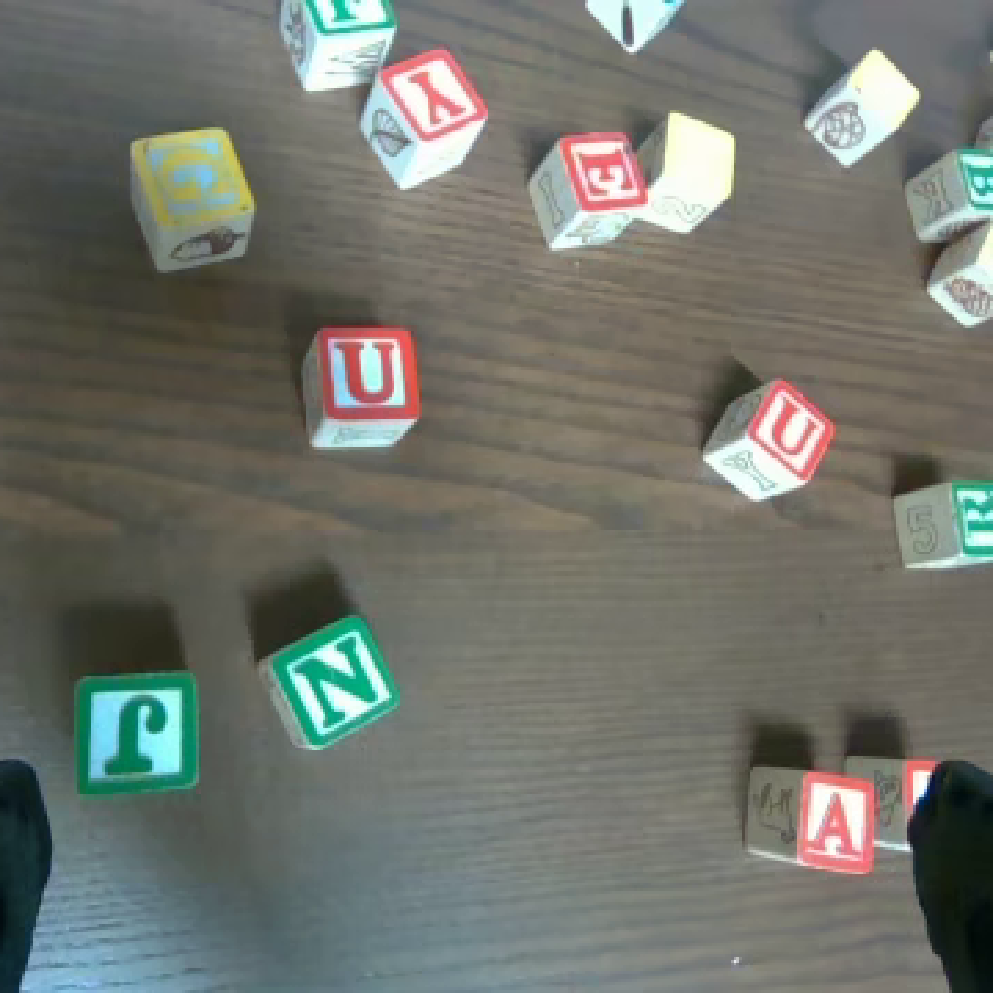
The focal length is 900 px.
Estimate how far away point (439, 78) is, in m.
0.311
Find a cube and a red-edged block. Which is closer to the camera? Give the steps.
Cube: at (186, 177), depth ≈ 27.2 cm
Red-edged block: at (837, 815), depth ≈ 29.9 cm
Depths: 27.2 < 29.9
Closer to the camera: cube
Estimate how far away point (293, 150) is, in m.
0.320
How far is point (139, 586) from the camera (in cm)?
27.1
